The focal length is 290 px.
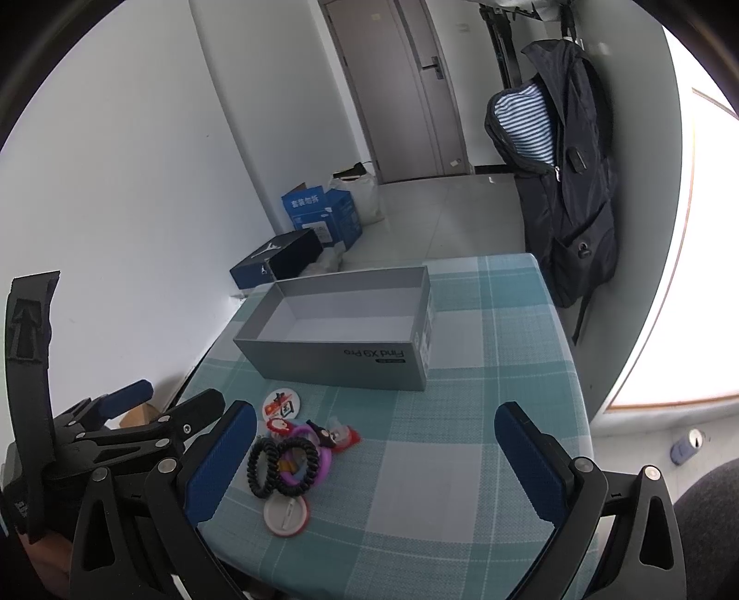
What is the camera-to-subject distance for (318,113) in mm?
1601

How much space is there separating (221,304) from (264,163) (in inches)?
30.69

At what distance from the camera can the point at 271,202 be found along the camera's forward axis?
1.33 m

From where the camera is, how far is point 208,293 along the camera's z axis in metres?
1.02

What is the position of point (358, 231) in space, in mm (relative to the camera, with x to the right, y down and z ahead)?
(-113, -504, 1568)

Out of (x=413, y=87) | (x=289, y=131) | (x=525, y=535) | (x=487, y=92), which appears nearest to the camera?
(x=525, y=535)

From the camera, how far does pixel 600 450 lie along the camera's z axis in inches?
17.39

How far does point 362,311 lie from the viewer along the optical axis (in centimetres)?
31.9

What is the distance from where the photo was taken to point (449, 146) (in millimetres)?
2007

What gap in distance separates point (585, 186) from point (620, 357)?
28.5 cm

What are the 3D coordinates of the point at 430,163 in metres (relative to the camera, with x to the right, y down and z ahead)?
(0.454, -1.354, 2.159)

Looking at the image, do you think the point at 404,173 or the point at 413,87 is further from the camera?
the point at 404,173

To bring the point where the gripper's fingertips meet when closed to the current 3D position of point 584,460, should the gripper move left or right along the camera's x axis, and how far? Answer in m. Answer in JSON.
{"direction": "right", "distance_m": 0.061}

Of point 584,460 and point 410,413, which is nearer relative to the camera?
point 584,460

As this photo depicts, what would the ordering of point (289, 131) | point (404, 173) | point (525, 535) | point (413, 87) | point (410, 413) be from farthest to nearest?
1. point (404, 173)
2. point (413, 87)
3. point (289, 131)
4. point (410, 413)
5. point (525, 535)

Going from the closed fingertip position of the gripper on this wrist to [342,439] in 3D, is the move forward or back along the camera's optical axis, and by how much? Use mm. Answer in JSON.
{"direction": "forward", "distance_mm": 79}

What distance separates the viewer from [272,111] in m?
1.22

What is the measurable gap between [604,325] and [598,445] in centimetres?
28.0

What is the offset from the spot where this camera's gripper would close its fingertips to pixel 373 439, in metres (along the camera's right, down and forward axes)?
(-0.004, 0.059, 0.086)

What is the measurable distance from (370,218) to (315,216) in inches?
15.28

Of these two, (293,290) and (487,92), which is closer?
(293,290)

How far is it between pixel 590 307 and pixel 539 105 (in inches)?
16.93

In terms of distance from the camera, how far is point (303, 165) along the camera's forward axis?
1.54 meters

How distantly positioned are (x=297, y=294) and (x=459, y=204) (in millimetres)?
1586

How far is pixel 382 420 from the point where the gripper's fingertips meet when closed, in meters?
0.11

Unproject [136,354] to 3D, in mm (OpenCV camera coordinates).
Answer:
(-844, 118, 723)

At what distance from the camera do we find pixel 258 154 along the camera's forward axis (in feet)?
3.95
